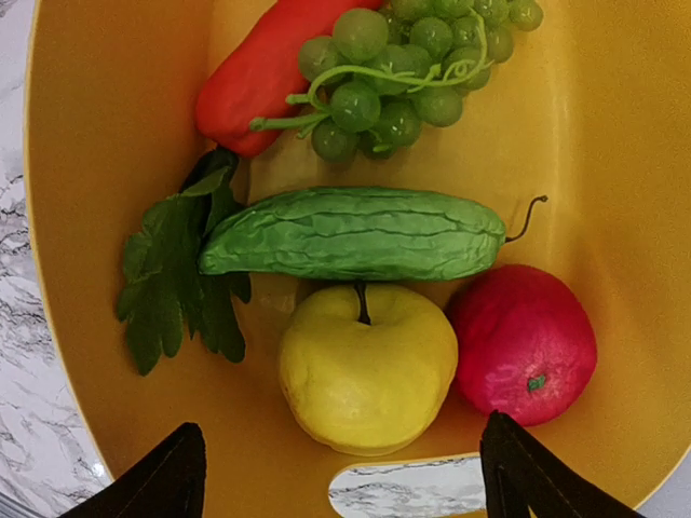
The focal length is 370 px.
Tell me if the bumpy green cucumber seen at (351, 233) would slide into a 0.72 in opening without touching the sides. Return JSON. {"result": false}
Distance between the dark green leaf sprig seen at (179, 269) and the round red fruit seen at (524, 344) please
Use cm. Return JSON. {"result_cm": 13.4}
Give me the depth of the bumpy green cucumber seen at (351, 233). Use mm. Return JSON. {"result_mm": 142}
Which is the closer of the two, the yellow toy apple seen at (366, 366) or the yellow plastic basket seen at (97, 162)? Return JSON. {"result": "yellow plastic basket"}
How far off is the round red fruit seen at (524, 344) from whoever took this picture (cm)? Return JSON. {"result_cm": 13.1}
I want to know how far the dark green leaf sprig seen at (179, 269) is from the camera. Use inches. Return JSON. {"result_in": 5.0}
